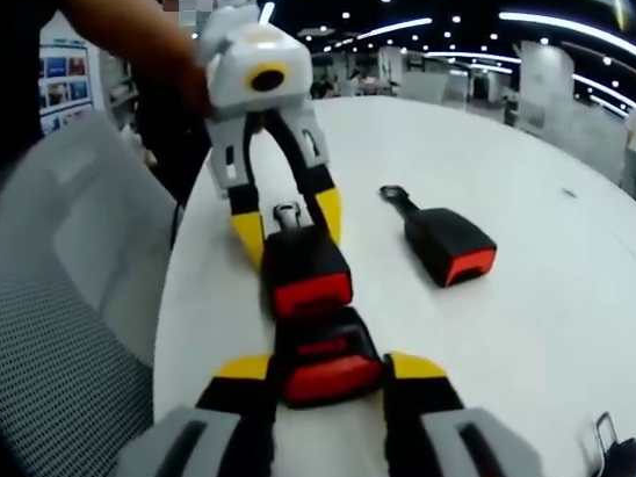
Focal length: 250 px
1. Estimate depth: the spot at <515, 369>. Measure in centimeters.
9.4 centimeters
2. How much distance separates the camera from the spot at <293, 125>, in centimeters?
18.5 centimeters
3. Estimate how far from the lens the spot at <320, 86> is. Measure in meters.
4.739 meters
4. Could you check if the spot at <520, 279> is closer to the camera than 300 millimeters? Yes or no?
yes
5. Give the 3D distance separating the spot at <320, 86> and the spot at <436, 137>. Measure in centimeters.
530.3 centimeters
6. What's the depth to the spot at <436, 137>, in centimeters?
49.5 centimeters
